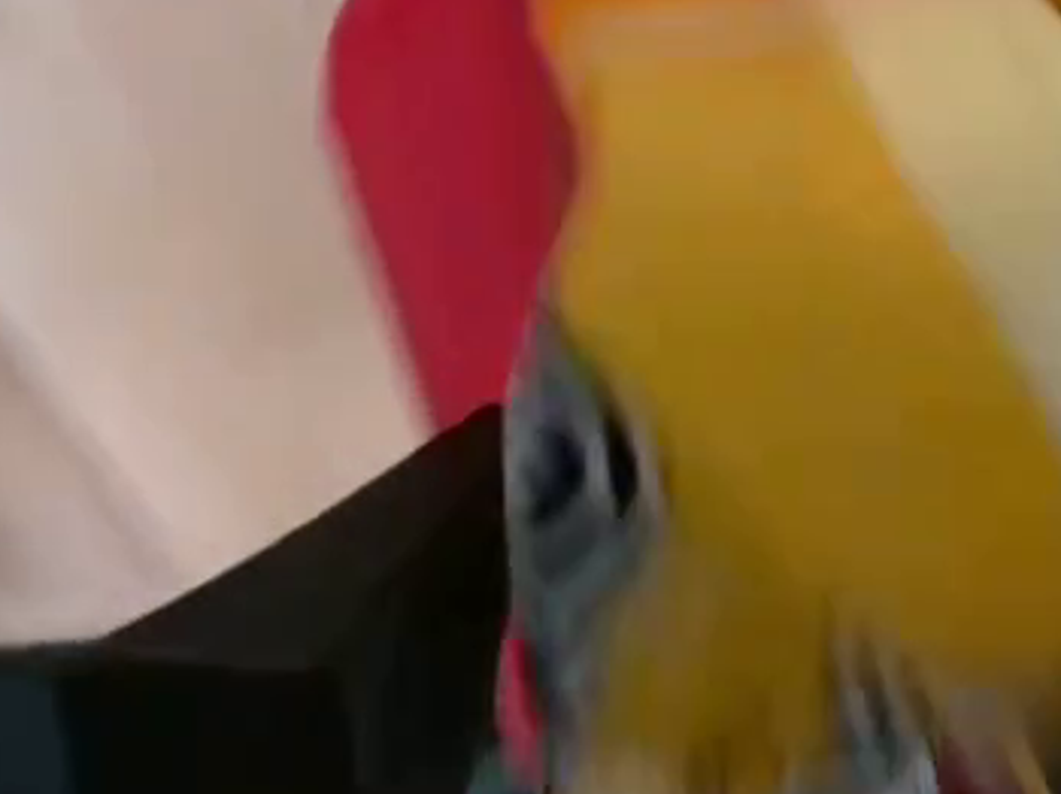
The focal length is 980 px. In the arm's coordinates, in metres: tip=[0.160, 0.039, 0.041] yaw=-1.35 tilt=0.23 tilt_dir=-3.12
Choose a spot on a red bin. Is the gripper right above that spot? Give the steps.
Red bin: at (410, 53)
Going straight down, the gripper lands at: (732, 192)
Error right in the picture ≈ -0.045 m
Error up in the picture ≈ 0.027 m
Picture right, in the arm's axes = (cos(yaw), sin(yaw)) = (cos(-1.35), sin(-1.35)) = (0.219, -0.976)
Picture up, in the arm's axes = (-sin(yaw), cos(yaw)) = (0.976, 0.219)
Move = error right × picture right + error up × picture up = -0.045 × (0.219, -0.976) + 0.027 × (0.976, 0.219) = (0.016, 0.050) m
Goal = tip + move = (0.160, 0.039) + (0.016, 0.050) = (0.176, 0.089) m
Length of the move = √(0.016² + 0.050²) = 0.052 m
Lined up (within 0.02 m)? 0.052 ≥ 0.02, so no
